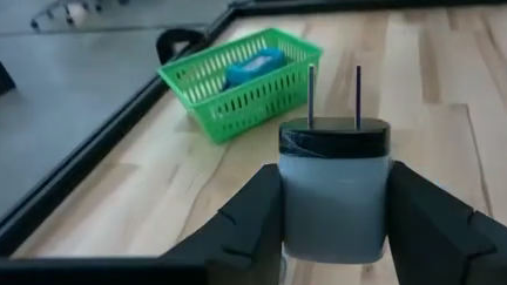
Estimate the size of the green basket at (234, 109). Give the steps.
Physical size ≈ 15.0 cm
Opposite edges: (185, 107), (316, 45)
Size in pixels = √((316 − 185)² + (107 − 45)²) = 145 px
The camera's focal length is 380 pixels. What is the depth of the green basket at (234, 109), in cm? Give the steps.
Distance = focal length × physical size ÷ size in pixels = 380 × 15.0 ÷ 145 = 39.3 cm
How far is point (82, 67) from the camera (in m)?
2.88
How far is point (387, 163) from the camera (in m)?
0.09
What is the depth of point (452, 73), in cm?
42.8
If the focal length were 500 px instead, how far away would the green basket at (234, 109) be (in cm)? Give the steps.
Distance = focal length × physical size ÷ size in pixels = 500 × 15.0 ÷ 145 = 51.7 cm
